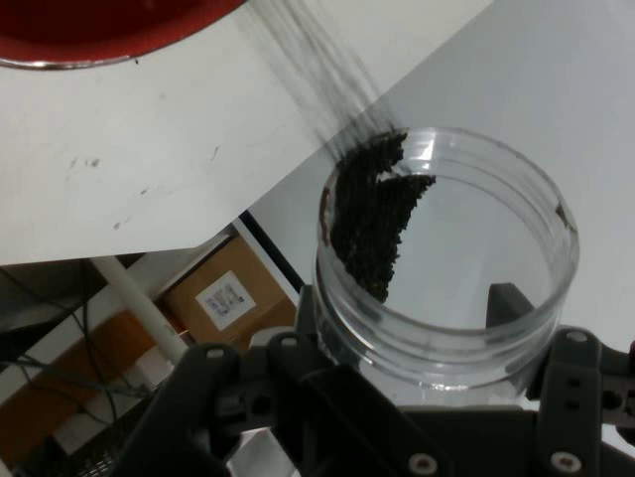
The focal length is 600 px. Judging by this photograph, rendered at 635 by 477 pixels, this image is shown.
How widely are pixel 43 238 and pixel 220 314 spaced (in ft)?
2.813

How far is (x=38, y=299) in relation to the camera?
1.380m

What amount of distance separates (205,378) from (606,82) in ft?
3.110

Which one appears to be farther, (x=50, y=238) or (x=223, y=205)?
(x=223, y=205)

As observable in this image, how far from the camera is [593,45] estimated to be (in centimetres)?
91.3

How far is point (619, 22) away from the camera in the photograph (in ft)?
2.948

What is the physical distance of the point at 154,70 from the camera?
1.069 feet

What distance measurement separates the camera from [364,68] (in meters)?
0.577

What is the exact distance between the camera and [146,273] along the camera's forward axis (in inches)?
44.34

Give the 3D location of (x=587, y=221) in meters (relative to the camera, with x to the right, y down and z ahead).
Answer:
(0.425, -0.026, 0.954)

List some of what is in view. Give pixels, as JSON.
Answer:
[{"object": "dark grains", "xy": [372, 214]}, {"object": "jar", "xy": [446, 268]}]

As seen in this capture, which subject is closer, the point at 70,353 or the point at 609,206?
the point at 609,206

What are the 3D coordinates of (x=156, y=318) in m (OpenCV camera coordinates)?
(-0.281, 0.141, 1.046)

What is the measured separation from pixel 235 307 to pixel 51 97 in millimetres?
986

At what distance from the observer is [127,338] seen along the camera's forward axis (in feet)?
3.764

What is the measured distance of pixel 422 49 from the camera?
0.660 m

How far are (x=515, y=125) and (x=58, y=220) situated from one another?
0.764 m

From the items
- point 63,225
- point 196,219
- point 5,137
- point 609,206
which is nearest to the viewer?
point 5,137
